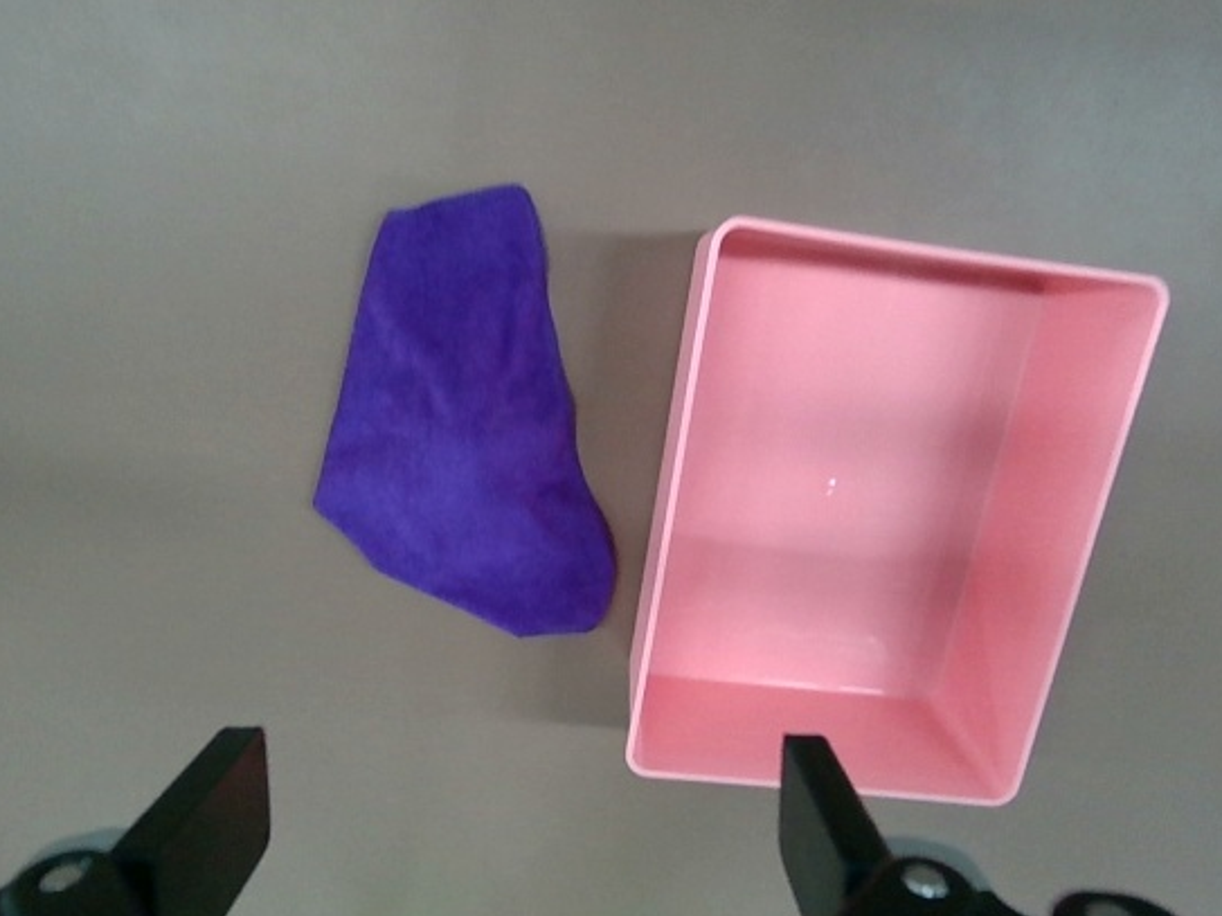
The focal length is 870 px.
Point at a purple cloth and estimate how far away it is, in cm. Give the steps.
Location: (453, 476)
Edge pixels: (393, 212), (485, 621)
Size in the image = sqrt((485 - 393)**2 + (621 - 212)**2) = 419 px
Actual size ~ 26.7 cm
Depth = focal length * actual size / size in the image = 870 * 26.7 / 419 = 55.4 cm
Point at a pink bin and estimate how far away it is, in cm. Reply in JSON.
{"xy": [903, 412], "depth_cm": 55.2}
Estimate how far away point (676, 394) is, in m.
0.532
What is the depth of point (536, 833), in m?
0.630
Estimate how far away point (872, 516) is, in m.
0.570
